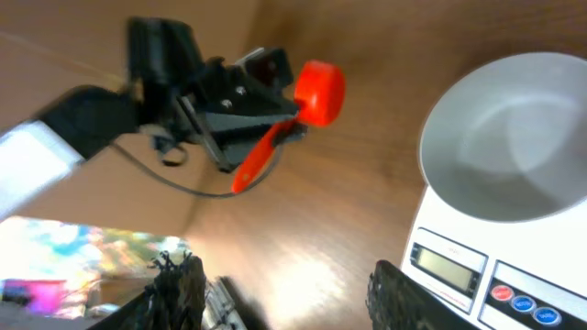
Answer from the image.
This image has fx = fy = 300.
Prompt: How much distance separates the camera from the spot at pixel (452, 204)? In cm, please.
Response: about 22.2 cm

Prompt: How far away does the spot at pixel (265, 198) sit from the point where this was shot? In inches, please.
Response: about 23.7 in

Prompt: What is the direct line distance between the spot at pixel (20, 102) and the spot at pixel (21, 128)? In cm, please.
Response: about 58.9 cm

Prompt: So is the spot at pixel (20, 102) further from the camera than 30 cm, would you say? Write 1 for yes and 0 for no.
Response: 1

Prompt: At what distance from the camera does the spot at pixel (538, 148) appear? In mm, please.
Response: about 222 mm

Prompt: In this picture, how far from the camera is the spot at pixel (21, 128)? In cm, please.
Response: about 25.5 cm

